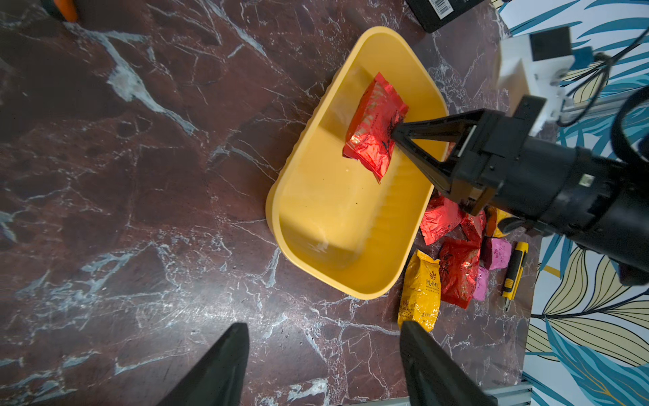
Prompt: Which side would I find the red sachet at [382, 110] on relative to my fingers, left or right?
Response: I'd say right.

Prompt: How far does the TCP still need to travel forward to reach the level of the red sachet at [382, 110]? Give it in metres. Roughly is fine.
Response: 0.18 metres ahead.

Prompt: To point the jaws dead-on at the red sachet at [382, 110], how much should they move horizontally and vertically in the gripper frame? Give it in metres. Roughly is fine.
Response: It's 0.06 metres to the right and 0.06 metres up in the gripper's frame.

